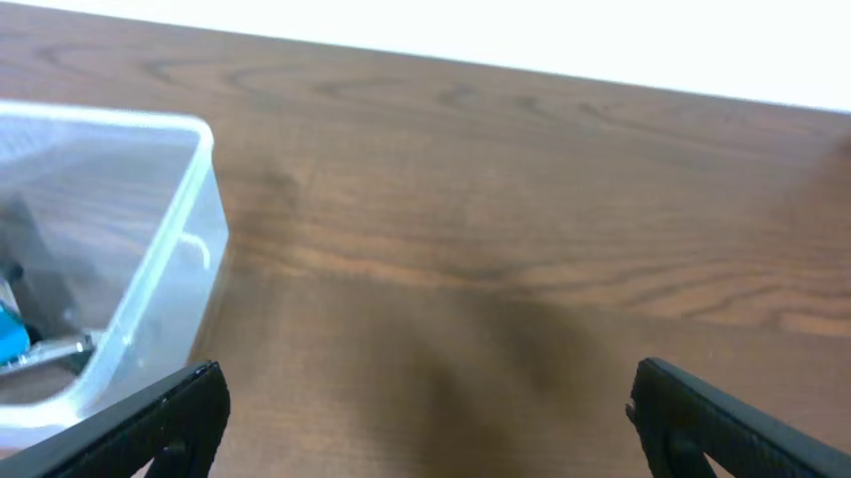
For the next grasp on the container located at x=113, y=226, shift left or shift right?

Left.

How far forward is the container, measured from the fingertips along where the gripper points (mm)?

~233 mm.

